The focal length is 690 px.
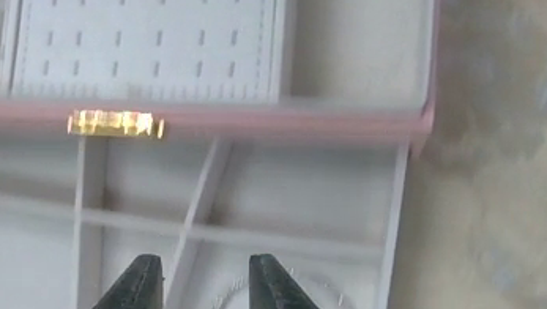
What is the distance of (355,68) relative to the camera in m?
0.276

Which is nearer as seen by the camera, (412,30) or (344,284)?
(412,30)

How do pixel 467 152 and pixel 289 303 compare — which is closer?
pixel 289 303

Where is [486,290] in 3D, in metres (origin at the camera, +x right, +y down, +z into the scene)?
(0.090, 0.058, 0.297)

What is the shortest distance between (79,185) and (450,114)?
16.7 cm

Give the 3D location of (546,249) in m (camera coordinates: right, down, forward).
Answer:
(0.114, 0.041, 0.297)

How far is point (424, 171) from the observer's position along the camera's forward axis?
309 mm

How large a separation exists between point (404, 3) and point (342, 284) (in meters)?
0.118

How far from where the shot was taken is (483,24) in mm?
317

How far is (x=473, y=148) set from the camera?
12.12 inches

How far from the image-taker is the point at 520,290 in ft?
0.970

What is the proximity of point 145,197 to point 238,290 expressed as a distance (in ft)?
0.198

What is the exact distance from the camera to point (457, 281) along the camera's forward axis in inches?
11.78

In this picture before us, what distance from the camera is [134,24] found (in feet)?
0.846

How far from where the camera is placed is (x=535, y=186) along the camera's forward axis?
0.991ft

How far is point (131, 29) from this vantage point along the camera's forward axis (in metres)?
0.257

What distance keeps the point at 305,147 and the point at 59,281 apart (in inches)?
5.17

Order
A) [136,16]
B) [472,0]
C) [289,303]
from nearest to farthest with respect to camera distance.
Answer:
1. [289,303]
2. [136,16]
3. [472,0]

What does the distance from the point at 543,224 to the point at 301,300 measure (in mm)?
216

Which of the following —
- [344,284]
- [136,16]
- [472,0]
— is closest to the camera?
[136,16]

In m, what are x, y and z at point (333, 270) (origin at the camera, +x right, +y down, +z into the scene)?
(0.025, 0.051, 0.298)

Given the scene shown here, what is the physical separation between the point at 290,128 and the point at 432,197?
8.9 centimetres

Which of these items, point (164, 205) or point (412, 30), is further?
point (164, 205)
